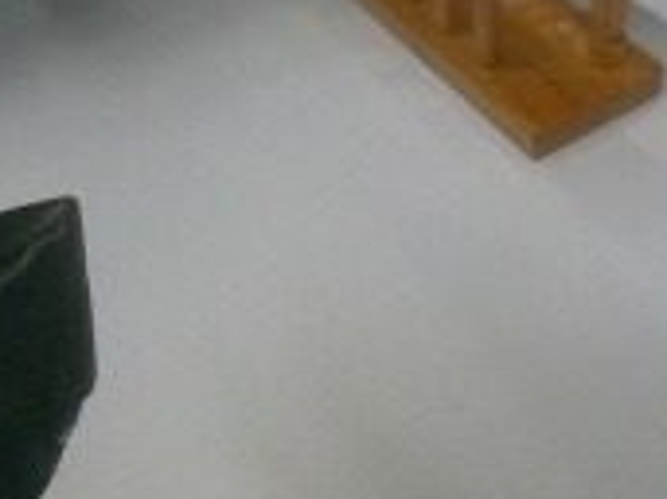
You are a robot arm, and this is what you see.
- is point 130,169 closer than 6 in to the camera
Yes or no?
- no
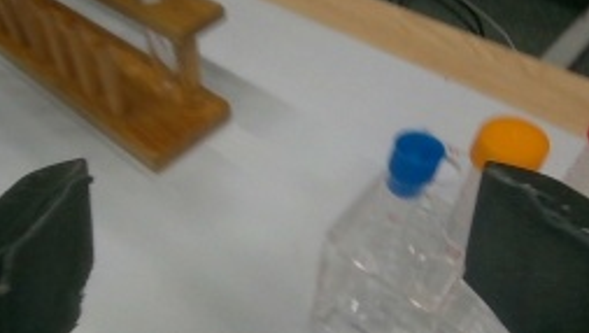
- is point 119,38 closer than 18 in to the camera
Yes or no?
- yes
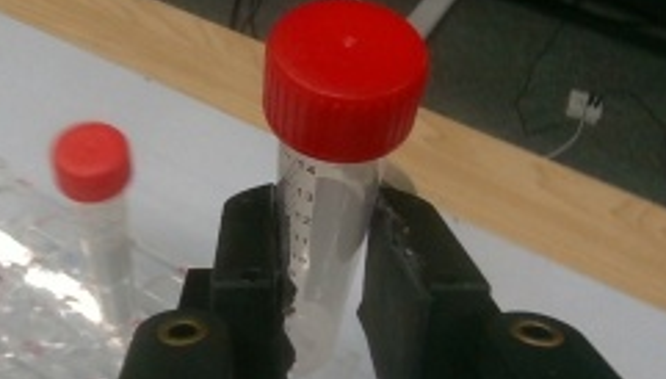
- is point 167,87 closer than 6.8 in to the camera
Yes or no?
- no
